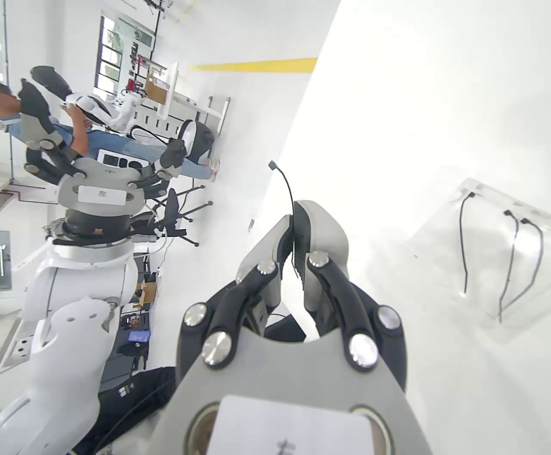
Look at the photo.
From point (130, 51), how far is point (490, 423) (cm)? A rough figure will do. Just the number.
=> 688
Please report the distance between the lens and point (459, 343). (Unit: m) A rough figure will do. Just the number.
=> 0.18
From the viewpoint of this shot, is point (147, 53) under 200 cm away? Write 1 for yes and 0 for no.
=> 0
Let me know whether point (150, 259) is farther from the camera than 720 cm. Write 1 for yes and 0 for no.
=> 0
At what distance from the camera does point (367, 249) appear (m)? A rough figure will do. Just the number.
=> 0.25
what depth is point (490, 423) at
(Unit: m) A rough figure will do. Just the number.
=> 0.16
